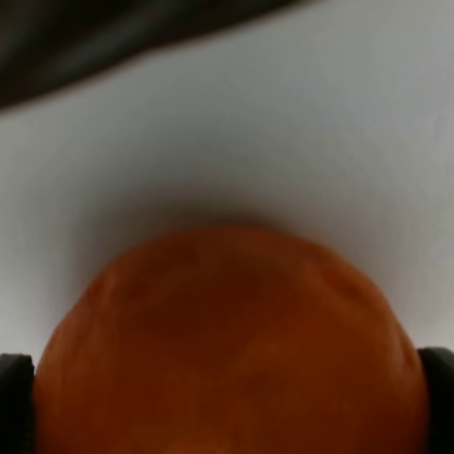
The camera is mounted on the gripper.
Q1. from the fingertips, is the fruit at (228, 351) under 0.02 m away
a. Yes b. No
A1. b

